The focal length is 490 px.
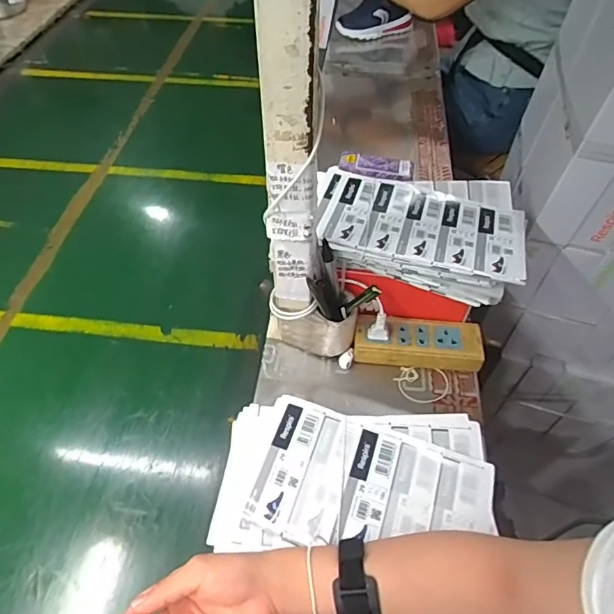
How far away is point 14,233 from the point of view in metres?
0.796

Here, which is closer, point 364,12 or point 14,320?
point 14,320

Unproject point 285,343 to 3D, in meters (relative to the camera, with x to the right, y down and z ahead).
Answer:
(-0.028, 0.046, 0.633)

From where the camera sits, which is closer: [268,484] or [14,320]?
[268,484]

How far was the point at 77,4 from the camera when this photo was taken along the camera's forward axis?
54.18 inches

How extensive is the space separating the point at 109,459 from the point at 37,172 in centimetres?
59.5

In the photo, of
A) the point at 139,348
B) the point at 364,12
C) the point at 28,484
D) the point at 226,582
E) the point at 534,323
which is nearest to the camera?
the point at 226,582

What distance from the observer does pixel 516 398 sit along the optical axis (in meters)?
0.922

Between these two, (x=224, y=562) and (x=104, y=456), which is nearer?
(x=224, y=562)

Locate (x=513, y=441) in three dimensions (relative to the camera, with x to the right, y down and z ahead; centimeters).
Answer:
(42.6, 27.7, 103.0)

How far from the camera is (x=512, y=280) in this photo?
52.4 cm

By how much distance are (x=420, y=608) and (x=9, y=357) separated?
570mm

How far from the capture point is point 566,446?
38.54 inches

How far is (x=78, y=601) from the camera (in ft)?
1.570

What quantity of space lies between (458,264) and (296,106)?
0.262 m

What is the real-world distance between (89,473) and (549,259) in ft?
2.132

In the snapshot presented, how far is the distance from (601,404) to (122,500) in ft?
2.578

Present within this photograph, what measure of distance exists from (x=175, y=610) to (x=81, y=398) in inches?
11.62

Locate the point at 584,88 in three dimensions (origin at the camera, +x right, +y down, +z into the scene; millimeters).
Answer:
(333, -263, 579)

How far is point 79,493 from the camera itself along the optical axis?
0.541 metres

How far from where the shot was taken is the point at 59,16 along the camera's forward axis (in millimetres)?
1284

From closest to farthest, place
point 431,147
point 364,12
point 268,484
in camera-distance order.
point 268,484
point 431,147
point 364,12

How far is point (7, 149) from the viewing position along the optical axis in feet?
3.853
